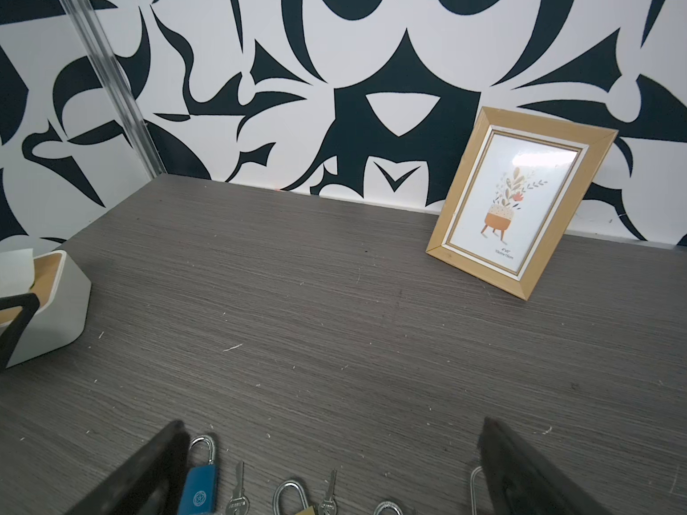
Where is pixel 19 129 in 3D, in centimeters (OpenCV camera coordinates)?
(-56.6, -21.0, 51.3)

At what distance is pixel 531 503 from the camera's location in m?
0.072

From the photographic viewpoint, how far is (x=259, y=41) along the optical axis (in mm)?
509

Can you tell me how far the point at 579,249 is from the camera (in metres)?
0.455

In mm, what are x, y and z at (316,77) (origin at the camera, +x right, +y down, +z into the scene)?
(-48, -287, 515)

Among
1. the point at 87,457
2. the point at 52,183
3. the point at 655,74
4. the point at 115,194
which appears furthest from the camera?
the point at 115,194

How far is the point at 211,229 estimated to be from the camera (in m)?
0.542

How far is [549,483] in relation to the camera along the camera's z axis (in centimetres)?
6.6

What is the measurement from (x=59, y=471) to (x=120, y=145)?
0.637 metres

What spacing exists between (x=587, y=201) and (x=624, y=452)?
1.160 ft

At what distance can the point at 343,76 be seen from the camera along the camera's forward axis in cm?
50.0

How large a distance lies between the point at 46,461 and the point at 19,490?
0.025 meters

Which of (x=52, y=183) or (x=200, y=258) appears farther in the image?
(x=52, y=183)

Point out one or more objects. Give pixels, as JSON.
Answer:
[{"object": "shackle", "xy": [386, 513]}]

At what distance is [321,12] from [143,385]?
537 mm

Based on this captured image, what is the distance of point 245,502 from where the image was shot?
25.5 centimetres

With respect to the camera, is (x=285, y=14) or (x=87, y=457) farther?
(x=285, y=14)

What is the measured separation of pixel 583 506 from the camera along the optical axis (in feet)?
0.198
